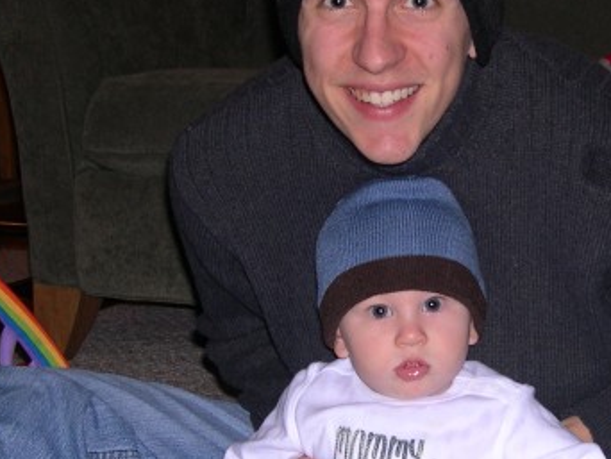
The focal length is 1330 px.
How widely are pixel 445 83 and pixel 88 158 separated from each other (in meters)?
1.30

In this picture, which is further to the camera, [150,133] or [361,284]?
[150,133]

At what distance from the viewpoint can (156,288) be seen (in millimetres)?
2422

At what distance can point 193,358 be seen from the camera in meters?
2.66

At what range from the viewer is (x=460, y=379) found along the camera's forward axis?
3.95 ft

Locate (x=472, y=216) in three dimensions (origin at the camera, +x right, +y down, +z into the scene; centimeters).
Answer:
(16, -1, 127)

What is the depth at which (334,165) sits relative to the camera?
4.28 feet

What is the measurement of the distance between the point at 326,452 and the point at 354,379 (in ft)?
0.25

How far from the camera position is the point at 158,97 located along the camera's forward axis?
233cm

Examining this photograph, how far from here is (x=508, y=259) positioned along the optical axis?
1.26 meters

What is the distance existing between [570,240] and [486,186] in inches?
3.7

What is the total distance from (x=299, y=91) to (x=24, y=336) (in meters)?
0.53

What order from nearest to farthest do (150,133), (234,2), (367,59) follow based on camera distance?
1. (367,59)
2. (150,133)
3. (234,2)

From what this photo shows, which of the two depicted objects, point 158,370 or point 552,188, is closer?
point 552,188

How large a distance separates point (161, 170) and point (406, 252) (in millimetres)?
1245

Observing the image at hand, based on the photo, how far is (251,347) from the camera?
1.45 meters

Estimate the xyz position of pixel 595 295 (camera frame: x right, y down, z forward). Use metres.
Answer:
(0.28, 0.06, 1.26)

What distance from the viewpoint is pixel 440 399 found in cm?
118

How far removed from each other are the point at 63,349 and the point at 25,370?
49.0 inches

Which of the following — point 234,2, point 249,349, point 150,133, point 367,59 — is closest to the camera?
point 367,59

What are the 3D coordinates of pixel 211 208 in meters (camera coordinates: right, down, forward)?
(-0.09, -0.02, 1.36)

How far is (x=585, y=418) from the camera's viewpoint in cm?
128

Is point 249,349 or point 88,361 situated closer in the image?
point 249,349
